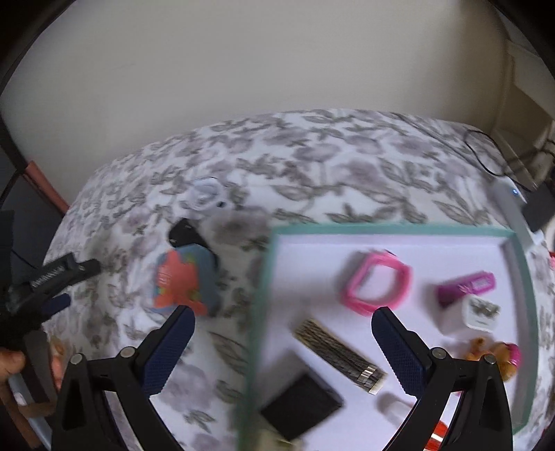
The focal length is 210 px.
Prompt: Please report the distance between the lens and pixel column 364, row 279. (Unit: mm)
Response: 185 millimetres

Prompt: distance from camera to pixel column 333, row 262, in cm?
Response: 20.0 centimetres

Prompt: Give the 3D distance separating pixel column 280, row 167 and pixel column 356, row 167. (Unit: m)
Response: 0.105 metres

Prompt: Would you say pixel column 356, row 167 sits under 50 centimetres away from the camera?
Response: Yep

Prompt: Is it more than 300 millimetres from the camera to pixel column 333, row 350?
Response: Nope

